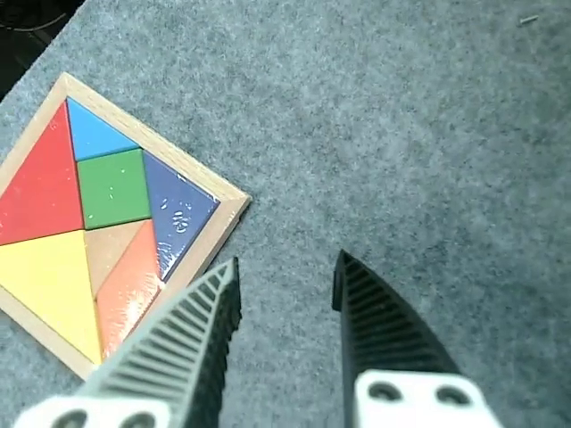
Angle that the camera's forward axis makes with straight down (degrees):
7°
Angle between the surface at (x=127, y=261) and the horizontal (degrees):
0°
